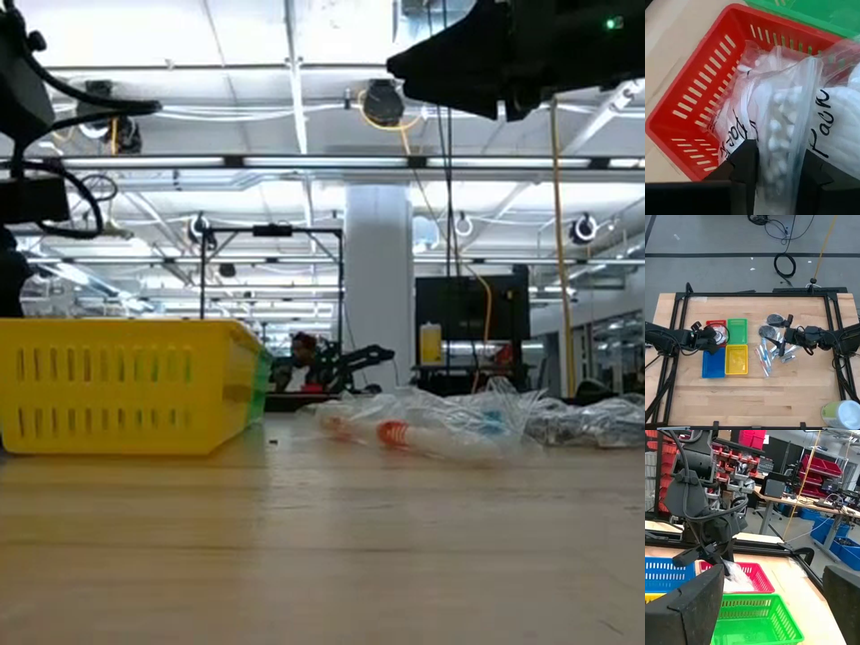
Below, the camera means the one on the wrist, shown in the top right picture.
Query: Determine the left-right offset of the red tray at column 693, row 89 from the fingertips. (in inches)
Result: 2.2 to the left
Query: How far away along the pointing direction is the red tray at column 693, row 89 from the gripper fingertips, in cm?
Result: 4.8
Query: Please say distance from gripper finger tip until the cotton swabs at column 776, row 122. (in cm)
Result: 2.9
